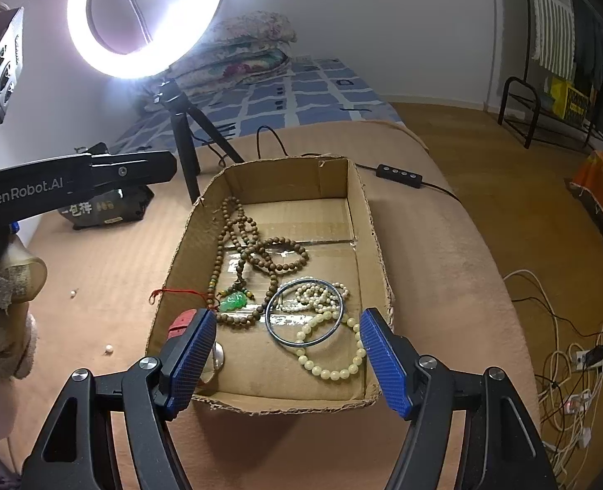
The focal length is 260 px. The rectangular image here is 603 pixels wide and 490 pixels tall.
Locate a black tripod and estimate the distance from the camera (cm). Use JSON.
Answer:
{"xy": [185, 152], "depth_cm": 30.8}

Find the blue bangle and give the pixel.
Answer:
(267, 315)

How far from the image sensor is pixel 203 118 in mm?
311

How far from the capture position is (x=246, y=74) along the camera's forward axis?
869mm

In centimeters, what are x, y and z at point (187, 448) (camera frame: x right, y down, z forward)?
(-9.7, 18.0, 15.3)

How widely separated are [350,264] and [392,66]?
1568 mm

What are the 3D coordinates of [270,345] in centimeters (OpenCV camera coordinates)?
(-2.7, 8.8, 20.9)

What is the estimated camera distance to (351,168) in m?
0.28

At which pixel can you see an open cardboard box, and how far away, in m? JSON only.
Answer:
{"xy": [366, 219], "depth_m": 0.230}

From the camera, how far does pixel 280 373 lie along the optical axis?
0.19 m

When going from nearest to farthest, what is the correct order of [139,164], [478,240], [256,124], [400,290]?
[139,164] → [400,290] → [478,240] → [256,124]

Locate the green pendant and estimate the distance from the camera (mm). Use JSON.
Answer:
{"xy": [232, 301], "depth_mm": 241}

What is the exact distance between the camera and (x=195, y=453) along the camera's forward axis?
0.15 meters

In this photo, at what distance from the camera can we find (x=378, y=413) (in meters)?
0.17

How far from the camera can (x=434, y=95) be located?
1.34 meters

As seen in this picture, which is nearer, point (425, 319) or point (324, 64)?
point (425, 319)

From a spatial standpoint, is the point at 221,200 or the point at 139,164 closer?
the point at 139,164

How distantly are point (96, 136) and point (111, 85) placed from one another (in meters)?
0.26

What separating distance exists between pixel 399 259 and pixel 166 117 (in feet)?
3.14

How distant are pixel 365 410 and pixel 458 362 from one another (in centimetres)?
9.5

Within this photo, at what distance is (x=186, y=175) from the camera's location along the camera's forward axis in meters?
0.32
